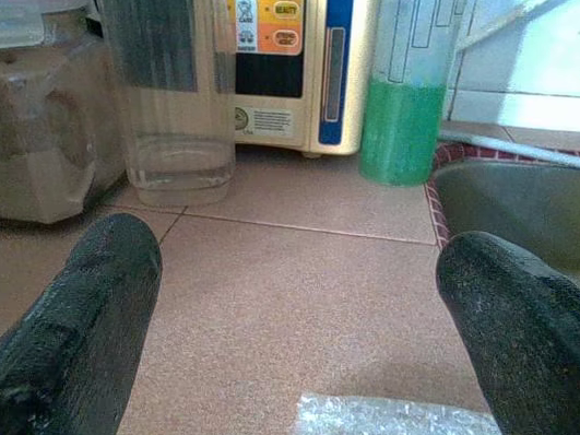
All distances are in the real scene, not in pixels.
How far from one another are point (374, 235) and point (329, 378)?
0.13 meters

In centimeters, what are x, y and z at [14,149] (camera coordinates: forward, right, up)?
(25.7, -16.5, 4.1)

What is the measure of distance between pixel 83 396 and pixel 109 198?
292 millimetres

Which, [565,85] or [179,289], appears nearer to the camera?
[179,289]

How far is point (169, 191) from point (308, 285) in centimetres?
13.7

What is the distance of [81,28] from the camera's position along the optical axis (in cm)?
27.0

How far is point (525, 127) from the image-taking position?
0.51 meters

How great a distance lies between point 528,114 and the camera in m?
0.50

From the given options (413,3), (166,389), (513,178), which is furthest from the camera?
(513,178)

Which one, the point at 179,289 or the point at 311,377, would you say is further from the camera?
the point at 179,289

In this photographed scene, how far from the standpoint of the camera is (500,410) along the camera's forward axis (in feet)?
0.26

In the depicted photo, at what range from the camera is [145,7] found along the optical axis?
0.903ft

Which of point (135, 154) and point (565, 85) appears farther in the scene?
point (565, 85)

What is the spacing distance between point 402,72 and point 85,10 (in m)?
0.22

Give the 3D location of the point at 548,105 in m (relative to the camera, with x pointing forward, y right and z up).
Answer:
(0.497, 0.288, 0.125)

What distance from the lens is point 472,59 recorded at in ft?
1.59

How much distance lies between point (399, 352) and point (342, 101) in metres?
0.20

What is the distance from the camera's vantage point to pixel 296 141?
0.37 meters

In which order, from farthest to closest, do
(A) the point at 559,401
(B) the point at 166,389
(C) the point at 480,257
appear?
(B) the point at 166,389 → (C) the point at 480,257 → (A) the point at 559,401

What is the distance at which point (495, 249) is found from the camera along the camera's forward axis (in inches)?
3.56

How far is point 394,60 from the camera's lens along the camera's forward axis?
12.73 inches

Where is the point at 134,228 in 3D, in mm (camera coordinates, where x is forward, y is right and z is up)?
(92, -33, -2)

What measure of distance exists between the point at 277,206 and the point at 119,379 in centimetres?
26.4
